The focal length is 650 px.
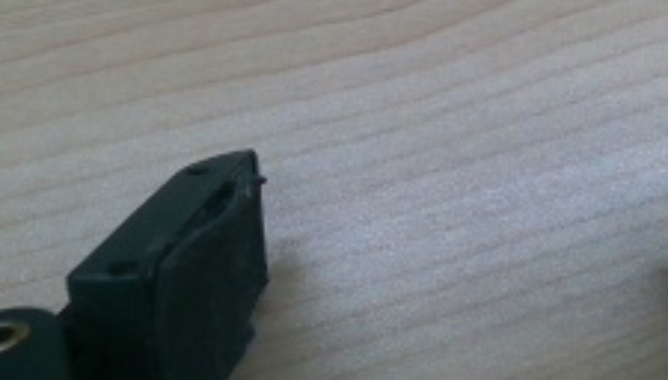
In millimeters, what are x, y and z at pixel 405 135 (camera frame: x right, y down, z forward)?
(14, -10, 122)

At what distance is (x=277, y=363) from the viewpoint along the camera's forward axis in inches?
4.21

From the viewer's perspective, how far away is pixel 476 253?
110mm

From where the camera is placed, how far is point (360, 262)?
11.2 cm

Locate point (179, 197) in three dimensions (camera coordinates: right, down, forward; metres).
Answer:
(-0.019, 0.001, 0.083)

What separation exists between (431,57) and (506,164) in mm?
28

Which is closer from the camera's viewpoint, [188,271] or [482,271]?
[188,271]

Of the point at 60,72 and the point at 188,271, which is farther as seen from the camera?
the point at 60,72

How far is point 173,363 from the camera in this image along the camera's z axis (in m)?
0.072

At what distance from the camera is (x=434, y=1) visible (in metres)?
0.134

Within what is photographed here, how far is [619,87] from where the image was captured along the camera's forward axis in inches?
4.74

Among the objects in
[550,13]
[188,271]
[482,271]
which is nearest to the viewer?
[188,271]

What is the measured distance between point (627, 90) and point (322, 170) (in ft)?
0.203

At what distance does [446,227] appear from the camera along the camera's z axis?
4.45 inches

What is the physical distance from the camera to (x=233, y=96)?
12.9 cm

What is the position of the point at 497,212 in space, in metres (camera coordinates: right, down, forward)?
(0.029, 0.004, 0.113)

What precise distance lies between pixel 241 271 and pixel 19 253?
0.053m

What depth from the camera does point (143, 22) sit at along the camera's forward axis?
14.0 cm

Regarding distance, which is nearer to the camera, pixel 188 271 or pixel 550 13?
pixel 188 271

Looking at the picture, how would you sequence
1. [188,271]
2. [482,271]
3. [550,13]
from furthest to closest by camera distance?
1. [550,13]
2. [482,271]
3. [188,271]

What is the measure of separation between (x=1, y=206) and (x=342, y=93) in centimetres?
6.5

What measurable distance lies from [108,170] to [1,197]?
0.062 ft

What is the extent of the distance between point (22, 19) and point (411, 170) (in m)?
0.089
